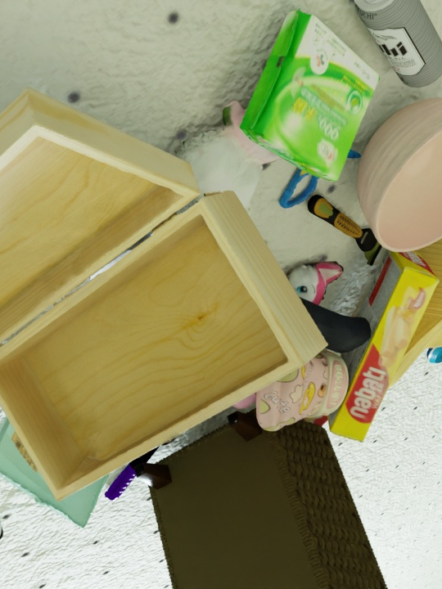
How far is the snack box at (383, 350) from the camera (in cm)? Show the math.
Opposite edges: (415, 254), (336, 435)
Actual size across the view ≈ 21.3 cm
Size in pixels = sqrt((415 - 336)^2 + (435 - 254)^2) = 197 px
Focal length ≈ 750 px
Depth = focal length * actual size / size in pixels = 750 * 21.3 / 197 = 81.1 cm
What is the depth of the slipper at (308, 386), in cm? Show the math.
Opposite edges: (258, 424), (347, 370)
Actual size across the view ≈ 11.0 cm
Size in pixels = sqrt((347 - 258)^2 + (424 - 370)^2) = 104 px
Depth = focal length * actual size / size in pixels = 750 * 11.0 / 104 = 79.3 cm
